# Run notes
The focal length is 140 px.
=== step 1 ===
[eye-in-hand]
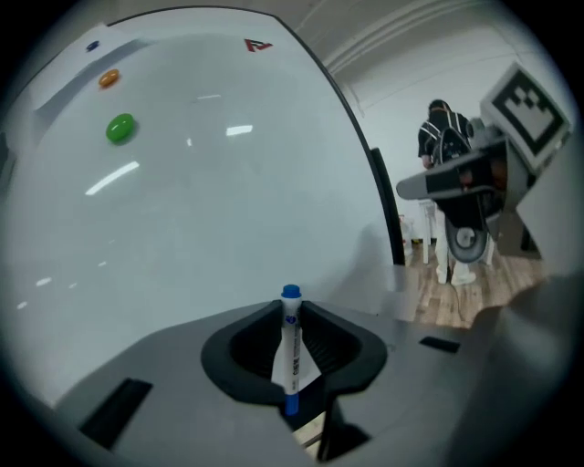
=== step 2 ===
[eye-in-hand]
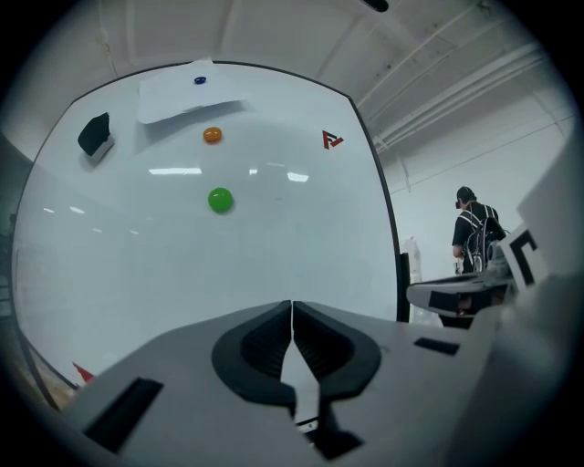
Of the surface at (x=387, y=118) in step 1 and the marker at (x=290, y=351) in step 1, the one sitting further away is the surface at (x=387, y=118) in step 1.
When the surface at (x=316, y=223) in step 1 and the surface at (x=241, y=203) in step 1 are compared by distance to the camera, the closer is the surface at (x=241, y=203) in step 1.
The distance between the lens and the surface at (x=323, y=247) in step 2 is 20.5 cm.
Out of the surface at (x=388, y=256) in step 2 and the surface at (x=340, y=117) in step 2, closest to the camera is the surface at (x=388, y=256) in step 2.
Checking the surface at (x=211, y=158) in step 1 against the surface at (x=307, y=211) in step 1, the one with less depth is the surface at (x=211, y=158) in step 1.
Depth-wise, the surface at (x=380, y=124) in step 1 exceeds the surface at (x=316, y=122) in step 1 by 132.6 cm.
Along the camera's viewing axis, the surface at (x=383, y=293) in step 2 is 23.2 cm out.
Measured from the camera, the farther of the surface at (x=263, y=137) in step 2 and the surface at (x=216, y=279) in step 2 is the surface at (x=263, y=137) in step 2.
